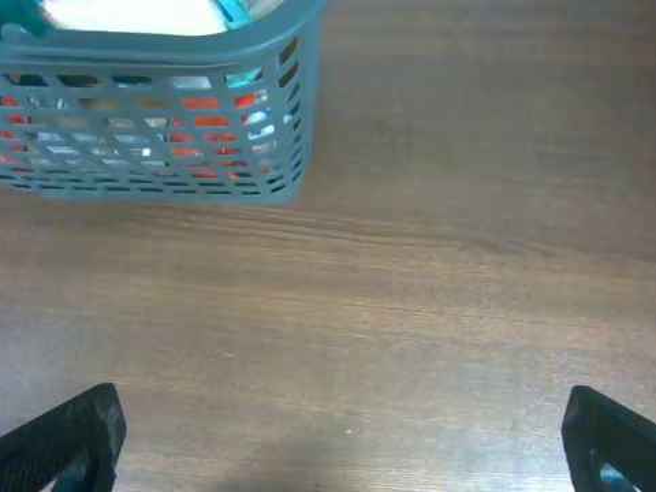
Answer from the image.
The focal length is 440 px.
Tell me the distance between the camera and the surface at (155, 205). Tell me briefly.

Maybe 20.7 in.

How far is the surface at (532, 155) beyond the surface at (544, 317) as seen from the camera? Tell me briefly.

It's 2.7 in deeper.

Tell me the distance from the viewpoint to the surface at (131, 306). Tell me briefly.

Depth: 19.0 in.

